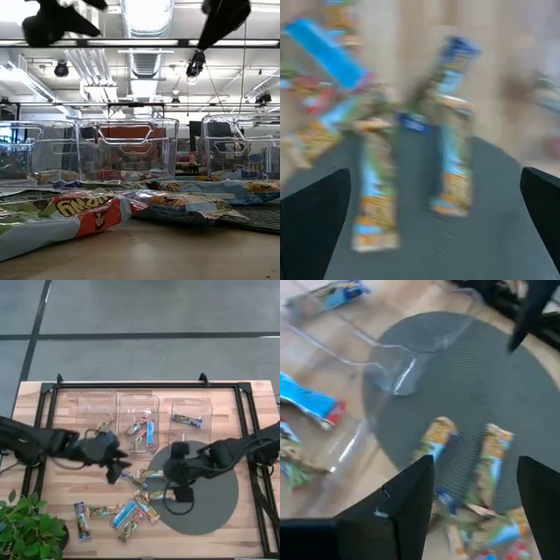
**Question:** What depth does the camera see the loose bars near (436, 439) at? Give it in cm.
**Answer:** 34.0cm.

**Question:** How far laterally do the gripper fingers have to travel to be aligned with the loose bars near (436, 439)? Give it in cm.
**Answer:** 3.4cm to the left.

